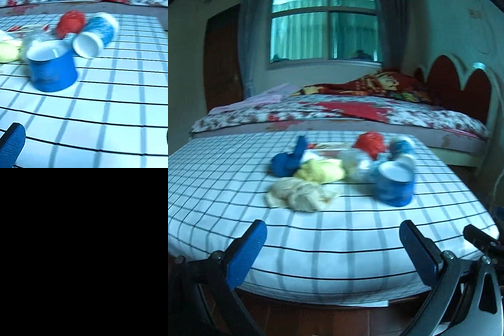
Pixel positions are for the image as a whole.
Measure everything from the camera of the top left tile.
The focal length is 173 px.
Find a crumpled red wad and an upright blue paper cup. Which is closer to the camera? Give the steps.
Crumpled red wad: at (71, 22), depth ≈ 36.6 cm
Upright blue paper cup: at (53, 68), depth ≈ 22.9 cm
Comparison: 22.9 < 36.6
Answer: upright blue paper cup
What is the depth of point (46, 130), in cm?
18.8
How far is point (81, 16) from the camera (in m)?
0.378
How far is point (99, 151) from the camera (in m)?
0.163
